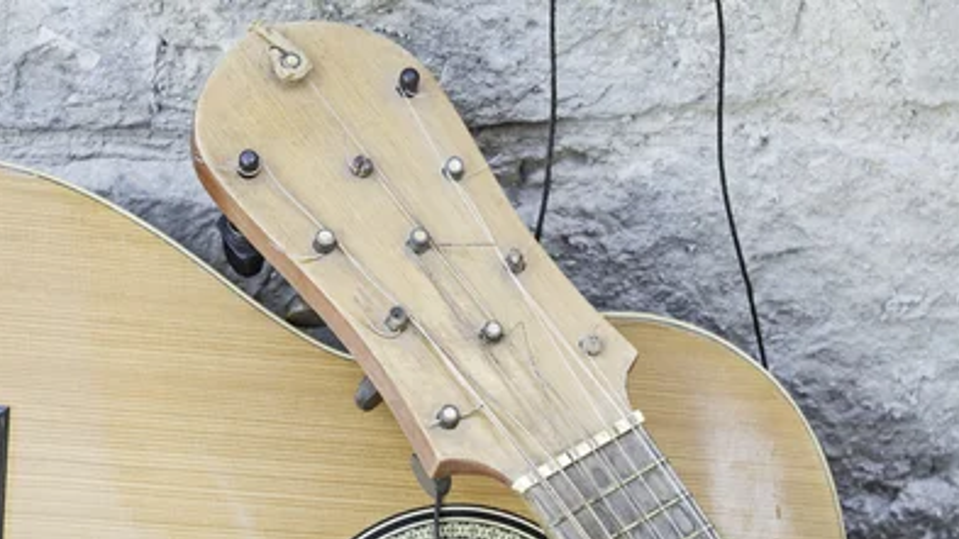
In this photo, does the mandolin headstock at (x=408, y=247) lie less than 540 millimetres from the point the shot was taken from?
no
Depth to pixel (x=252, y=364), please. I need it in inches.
around 38.0 inches
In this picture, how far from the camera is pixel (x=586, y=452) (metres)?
around 0.922 metres
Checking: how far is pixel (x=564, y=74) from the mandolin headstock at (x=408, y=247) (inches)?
around 7.6 inches
